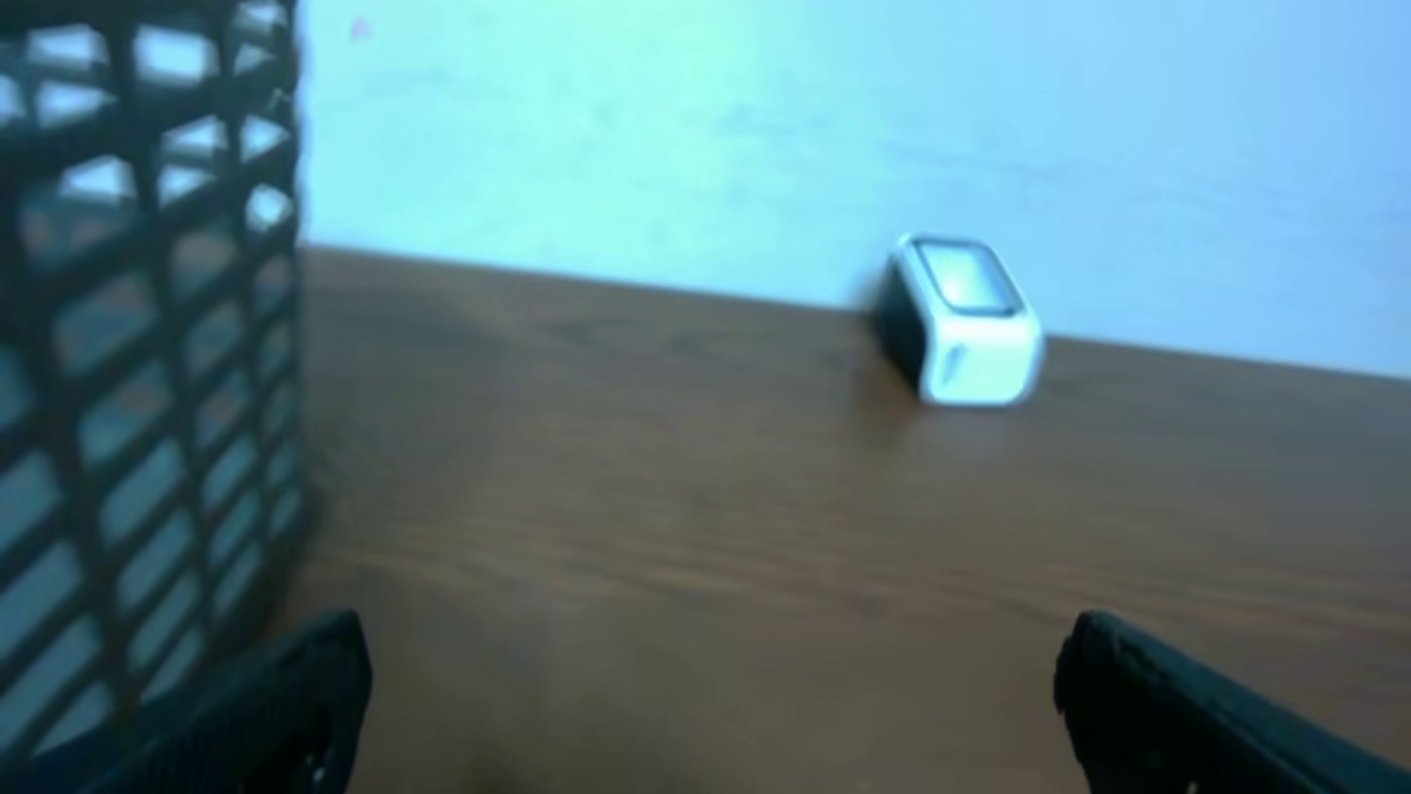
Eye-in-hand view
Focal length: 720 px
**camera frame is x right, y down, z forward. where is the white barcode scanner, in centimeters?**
(16.8, -5.8, 49.7)

